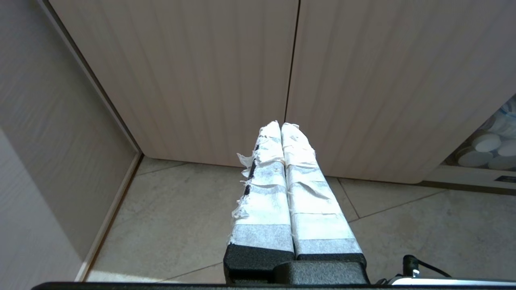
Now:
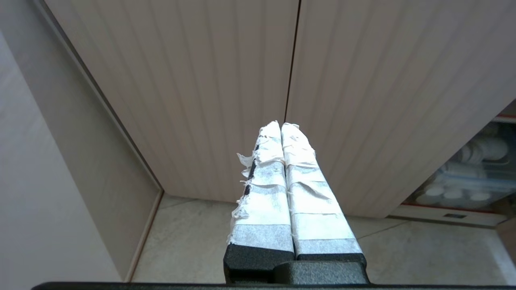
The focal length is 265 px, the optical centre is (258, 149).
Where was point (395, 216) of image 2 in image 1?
[431, 182]
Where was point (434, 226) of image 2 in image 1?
[479, 195]
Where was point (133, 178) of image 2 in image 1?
[95, 125]
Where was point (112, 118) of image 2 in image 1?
[52, 24]
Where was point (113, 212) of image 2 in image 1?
[63, 164]
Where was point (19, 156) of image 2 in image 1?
out of view
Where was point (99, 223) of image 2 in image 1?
[37, 174]
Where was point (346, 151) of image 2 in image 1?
[385, 65]
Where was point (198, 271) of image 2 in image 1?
[182, 249]
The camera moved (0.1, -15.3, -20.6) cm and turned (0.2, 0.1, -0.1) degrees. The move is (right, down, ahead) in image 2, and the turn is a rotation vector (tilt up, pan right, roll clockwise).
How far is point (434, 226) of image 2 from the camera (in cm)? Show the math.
In image 1: (479, 195)
Lens distortion: small
Corrected for the turn = (479, 195) rotated by (-0.2, -0.1, 0.1) degrees = (478, 196)
Shift in x = 478 - 434 = 44 px
Pixels from centre = 478 - 258 = 220 px
Depth = (focal length * move right - pixels from centre * move ahead) / shift = (265 * 0.1 - 220 * (-20.6)) / 44 = (26.5 - (-4532)) / 44 = 4558.5 / 44 = 103.6 cm
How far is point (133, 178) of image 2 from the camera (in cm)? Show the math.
In image 1: (95, 125)
Lens distortion: small
Corrected for the turn = (95, 125) rotated by (-0.2, -0.1, 0.1) degrees = (94, 126)
Shift in y = 126 - 178 = -52 px
Pixels from centre = 126 - 149 = -23 px
Depth = (focal length * move down - pixels from centre * move ahead) / shift = (265 * (-15.3) - (-23) * (-20.6)) / (-52) = (-4054.5 - 473.8) / (-52) = -4528.3 / (-52) = 87.1 cm
